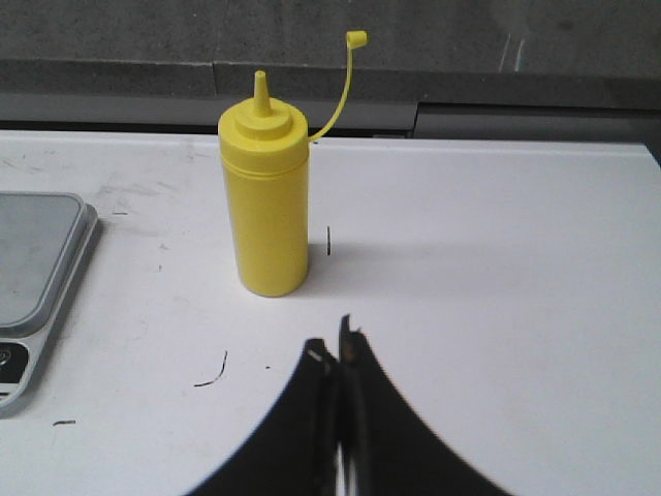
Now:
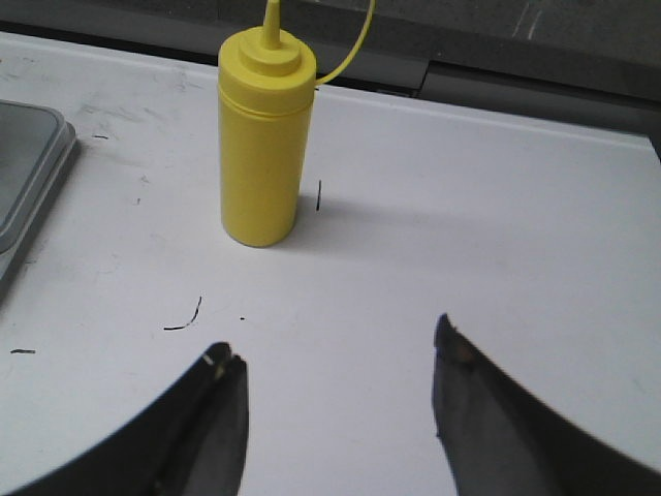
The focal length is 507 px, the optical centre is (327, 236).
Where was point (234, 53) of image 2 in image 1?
[232, 124]
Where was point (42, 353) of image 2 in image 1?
[82, 422]
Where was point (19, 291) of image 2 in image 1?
[56, 367]
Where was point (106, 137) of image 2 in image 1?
[125, 213]
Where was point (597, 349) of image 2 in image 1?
[621, 359]
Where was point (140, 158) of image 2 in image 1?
[158, 228]
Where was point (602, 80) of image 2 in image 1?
[586, 97]
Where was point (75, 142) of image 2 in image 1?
[97, 221]
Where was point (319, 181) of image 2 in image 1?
[327, 227]
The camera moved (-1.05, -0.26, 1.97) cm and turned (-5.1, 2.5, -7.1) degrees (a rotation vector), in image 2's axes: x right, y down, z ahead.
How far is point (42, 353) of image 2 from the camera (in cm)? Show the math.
Match in image 1: (82, 422)
Lens distortion: small
With the camera's turn undone = (82, 422) rotated by (5.1, -2.5, 7.1) degrees = (42, 343)
Parallax in y = 343 - 353 = -10 px
Pixels from centre = 343 - 236 = 107 px
Depth = (focal length * move down - pixels from centre * move ahead) / parallax = (507 * (-0.26) - 107 * 1.97) / (-10) = (-131.82 - 210.79) / (-10) = -342.61 / (-10) = 34.3 cm
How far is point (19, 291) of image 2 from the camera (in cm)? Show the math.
Match in image 1: (56, 367)
Lens distortion: small
With the camera's turn undone = (56, 367) rotated by (5.1, -2.5, 7.1) degrees = (20, 287)
Parallax in y = 287 - 291 = -4 px, too small to triangulate
Depth ≈ 37.1 cm
